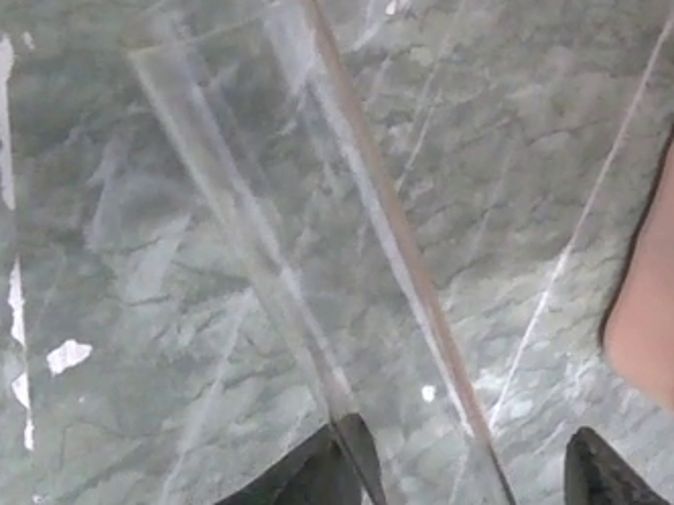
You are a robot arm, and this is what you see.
Please tell me the depth of the spot at (55, 126) as seen from the camera.
=> The spot at (55, 126) sits about 17.8 cm away.
how far away is the spot at (151, 315) from the camera in this shot
=> It's 20.1 cm away.
Estimate the camera's range to the spot at (31, 175).
=> Around 17.9 cm.
Range to the spot at (78, 238)?
=> It's roughly 18.7 cm from the lens.
